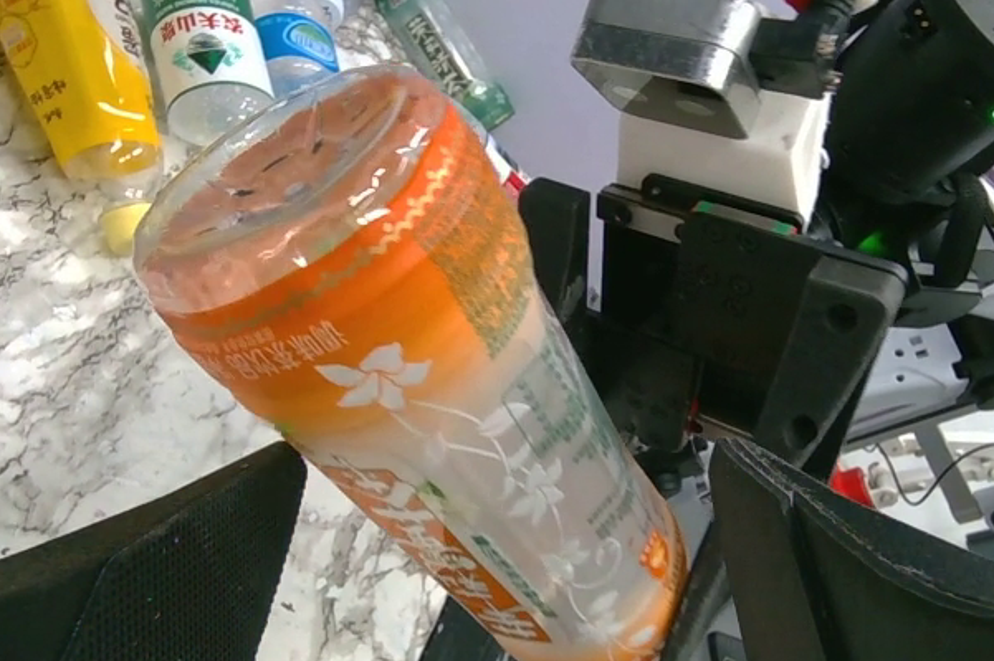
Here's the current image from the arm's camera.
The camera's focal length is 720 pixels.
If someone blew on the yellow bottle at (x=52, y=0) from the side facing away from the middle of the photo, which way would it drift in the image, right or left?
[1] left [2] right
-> 2
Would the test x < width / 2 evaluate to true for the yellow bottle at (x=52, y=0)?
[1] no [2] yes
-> 2
